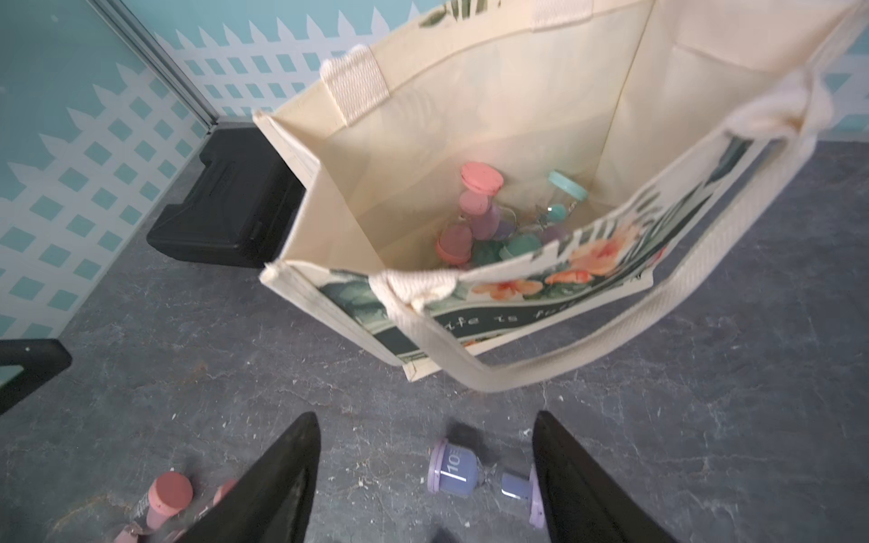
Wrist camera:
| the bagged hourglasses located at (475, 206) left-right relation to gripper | Right. |
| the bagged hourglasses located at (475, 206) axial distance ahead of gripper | 0.244 metres. |
